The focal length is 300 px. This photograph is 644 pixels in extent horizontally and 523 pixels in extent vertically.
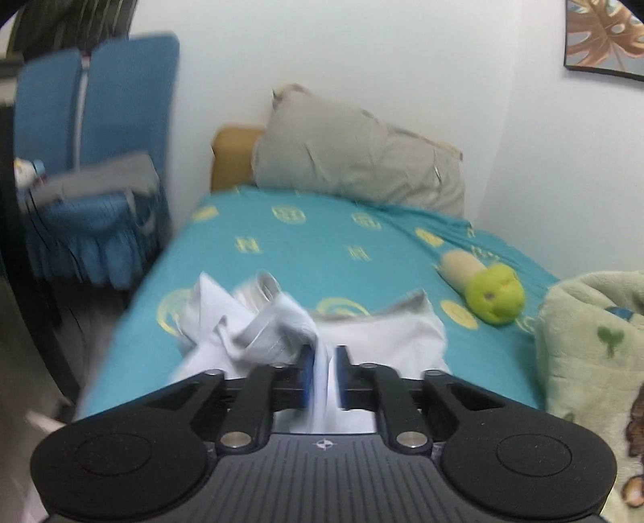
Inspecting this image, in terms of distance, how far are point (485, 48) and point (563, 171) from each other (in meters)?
0.61

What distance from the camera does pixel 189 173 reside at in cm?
94.3

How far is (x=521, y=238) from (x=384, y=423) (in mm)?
1211

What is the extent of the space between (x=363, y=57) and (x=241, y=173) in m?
0.60

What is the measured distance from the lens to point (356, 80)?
34.45 inches

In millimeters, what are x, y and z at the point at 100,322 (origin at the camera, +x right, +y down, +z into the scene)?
(-721, 128, 763)

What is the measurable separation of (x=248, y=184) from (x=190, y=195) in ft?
0.95

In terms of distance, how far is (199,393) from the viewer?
0.08 m

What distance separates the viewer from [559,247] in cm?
81.3

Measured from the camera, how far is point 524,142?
3.068 feet

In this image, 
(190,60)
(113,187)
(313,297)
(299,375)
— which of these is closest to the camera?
(299,375)

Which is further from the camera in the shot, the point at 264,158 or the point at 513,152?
the point at 513,152

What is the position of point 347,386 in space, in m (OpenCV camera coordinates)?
(0.007, 0.036, 0.102)

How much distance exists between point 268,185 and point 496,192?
96.4cm

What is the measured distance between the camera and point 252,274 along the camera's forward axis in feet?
1.45

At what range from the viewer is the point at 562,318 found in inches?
11.95

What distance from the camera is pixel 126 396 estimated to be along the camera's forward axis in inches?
8.95

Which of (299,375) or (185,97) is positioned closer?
(299,375)

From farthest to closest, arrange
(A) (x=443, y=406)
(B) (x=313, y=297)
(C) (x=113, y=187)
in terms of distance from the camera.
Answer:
(C) (x=113, y=187) → (B) (x=313, y=297) → (A) (x=443, y=406)

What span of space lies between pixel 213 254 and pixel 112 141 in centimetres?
76.4

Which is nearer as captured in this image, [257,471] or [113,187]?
[257,471]

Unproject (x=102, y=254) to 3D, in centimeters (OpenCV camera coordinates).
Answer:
(-56.6, -7.1, 61.0)

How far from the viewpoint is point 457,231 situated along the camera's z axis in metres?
0.84
